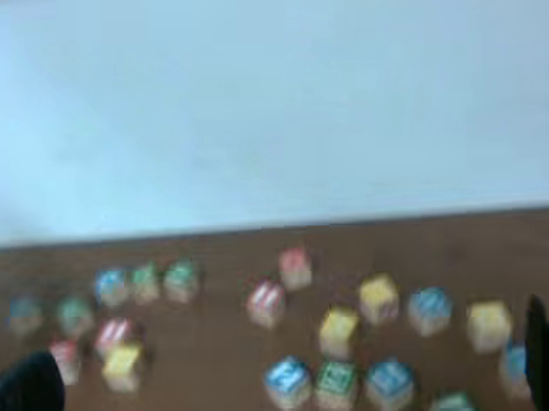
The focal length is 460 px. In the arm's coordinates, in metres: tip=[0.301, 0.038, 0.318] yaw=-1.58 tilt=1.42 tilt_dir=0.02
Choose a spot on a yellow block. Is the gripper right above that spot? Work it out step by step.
Yellow block: at (338, 324)
Spot straight below the gripper: below the picture
Offset right in the picture ≈ 0.015 m
Offset up in the picture ≈ 0.272 m
Picture right, in the arm's axes = (cos(yaw), sin(yaw)) = (cos(-1.58), sin(-1.58)) = (-0.009, -1.000)
Picture up, in the arm's axes = (-sin(yaw), cos(yaw)) = (1.000, -0.009)
Move = offset right * picture right + offset up * picture up = 0.015 * (-0.009, -1.000) + 0.272 * (1.000, -0.009) = (0.272, -0.017) m
New position = tip + move = (0.301, 0.038) + (0.272, -0.017) = (0.573, 0.021) m
Distance to move = sqrt(0.272^2 + (-0.017)^2) = 0.273 m
Lined up (within 0.02 m)? 0.273 >= 0.02, so no
